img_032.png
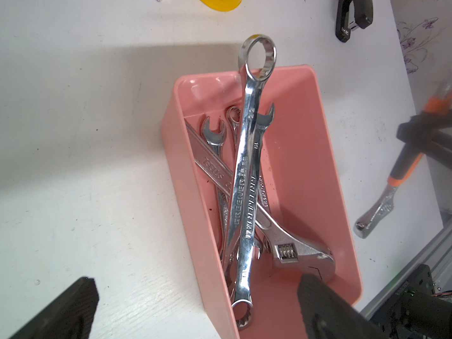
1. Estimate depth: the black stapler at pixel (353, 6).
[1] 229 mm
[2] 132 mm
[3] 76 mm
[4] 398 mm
4
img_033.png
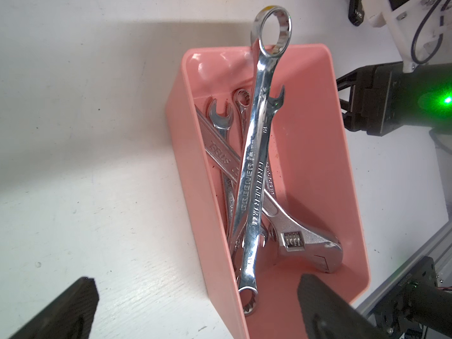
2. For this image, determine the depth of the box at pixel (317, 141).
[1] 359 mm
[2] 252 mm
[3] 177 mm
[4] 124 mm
2
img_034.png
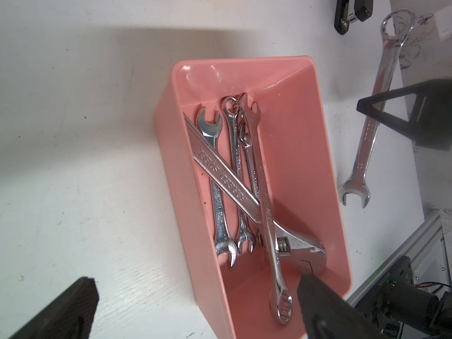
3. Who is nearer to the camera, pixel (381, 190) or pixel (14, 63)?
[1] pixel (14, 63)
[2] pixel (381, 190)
1
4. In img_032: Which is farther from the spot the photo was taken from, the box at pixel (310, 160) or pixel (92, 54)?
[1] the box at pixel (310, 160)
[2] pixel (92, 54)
1
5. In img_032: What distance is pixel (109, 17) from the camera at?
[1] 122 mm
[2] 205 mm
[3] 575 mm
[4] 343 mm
2
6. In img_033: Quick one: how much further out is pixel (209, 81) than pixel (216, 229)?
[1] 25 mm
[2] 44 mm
2
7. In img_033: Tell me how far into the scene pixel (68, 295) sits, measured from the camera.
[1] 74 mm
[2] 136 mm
1
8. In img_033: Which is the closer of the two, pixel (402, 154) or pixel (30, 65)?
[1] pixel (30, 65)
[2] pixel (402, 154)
1
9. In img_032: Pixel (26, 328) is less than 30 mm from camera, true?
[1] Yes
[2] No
2
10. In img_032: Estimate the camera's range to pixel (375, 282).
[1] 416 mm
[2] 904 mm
1
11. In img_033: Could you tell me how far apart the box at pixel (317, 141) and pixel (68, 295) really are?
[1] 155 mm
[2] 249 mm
2
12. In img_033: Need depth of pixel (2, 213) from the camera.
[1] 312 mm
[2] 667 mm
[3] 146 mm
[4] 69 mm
3
